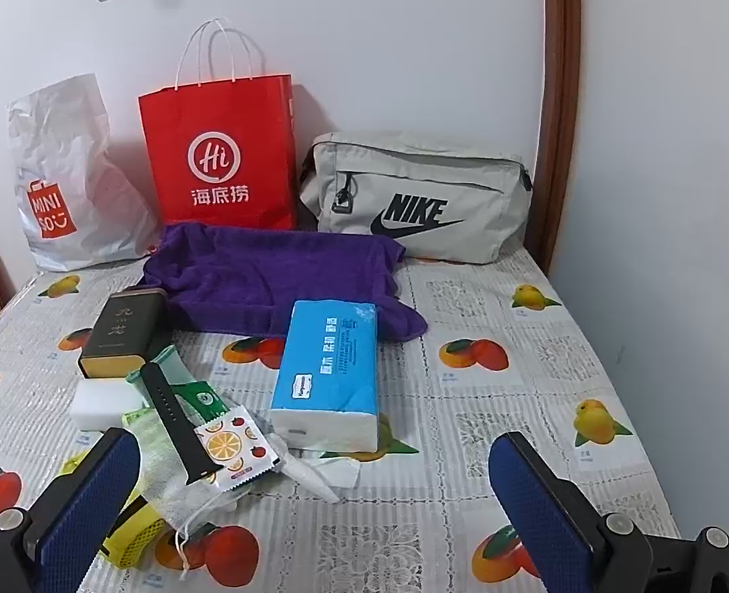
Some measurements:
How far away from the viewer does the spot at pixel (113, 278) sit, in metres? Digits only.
0.577

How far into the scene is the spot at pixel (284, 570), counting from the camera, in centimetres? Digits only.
25.0

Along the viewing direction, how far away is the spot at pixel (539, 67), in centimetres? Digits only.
66.1

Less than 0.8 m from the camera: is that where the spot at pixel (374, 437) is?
Yes.

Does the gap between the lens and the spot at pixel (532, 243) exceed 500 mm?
Yes.

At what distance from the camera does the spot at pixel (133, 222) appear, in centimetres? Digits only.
60.2

